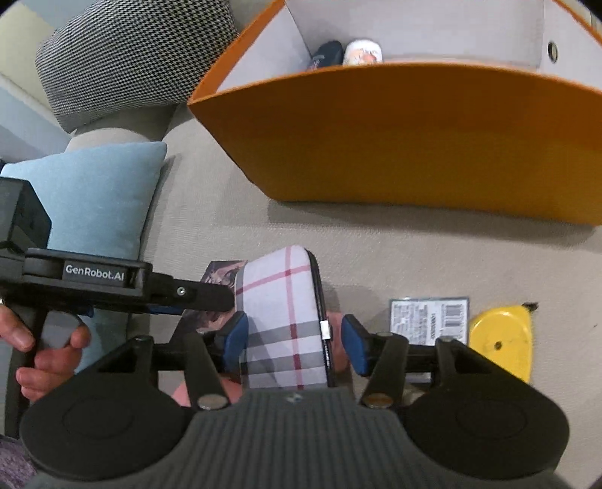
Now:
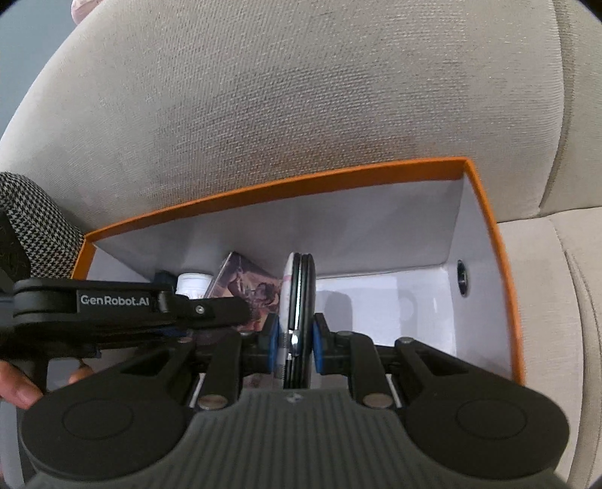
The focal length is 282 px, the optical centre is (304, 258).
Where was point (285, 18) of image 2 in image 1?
out of view
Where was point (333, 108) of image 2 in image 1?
out of view
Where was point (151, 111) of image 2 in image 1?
out of view
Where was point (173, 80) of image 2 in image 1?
out of view
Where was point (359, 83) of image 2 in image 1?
out of view
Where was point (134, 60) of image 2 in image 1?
out of view
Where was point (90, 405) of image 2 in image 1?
on the gripper
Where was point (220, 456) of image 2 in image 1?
on the gripper
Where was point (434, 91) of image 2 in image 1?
out of view
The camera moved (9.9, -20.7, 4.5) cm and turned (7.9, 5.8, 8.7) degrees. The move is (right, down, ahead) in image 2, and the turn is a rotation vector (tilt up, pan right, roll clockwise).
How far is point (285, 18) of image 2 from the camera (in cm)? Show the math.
In image 1: out of view, so can't triangulate
Estimated depth ≈ 14.2 cm
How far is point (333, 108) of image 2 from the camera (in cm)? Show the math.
In image 1: out of view, so can't triangulate
Estimated depth ≈ 18.9 cm
